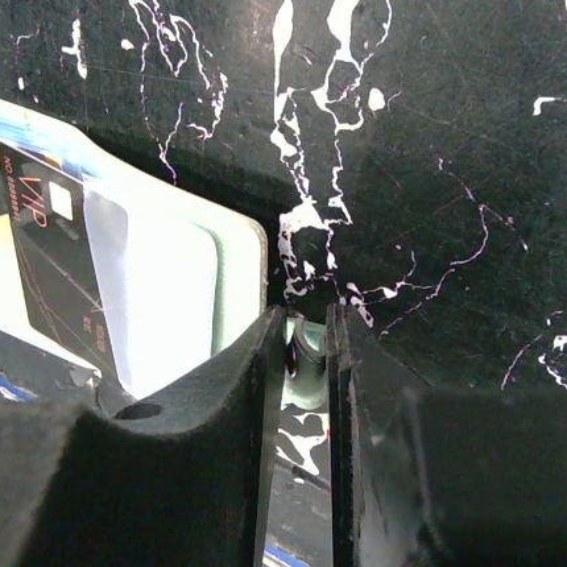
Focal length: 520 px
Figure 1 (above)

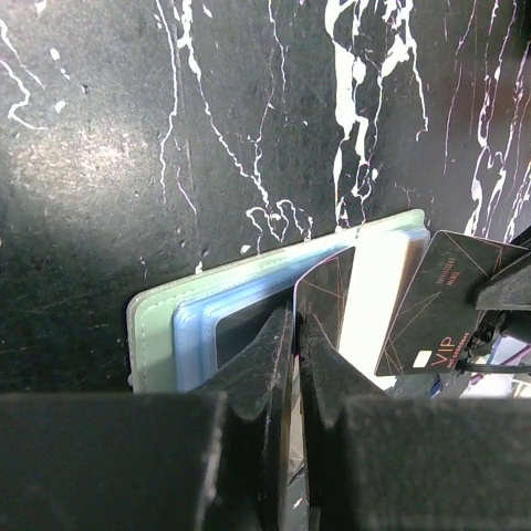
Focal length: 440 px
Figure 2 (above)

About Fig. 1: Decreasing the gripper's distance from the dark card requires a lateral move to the left.
